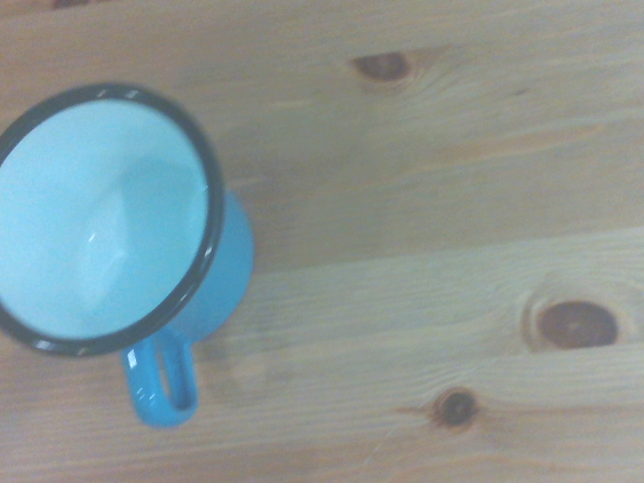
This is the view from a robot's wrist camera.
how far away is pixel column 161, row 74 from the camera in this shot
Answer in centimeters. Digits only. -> 33.0
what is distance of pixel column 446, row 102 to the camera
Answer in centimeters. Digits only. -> 31.2
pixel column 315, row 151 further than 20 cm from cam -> yes
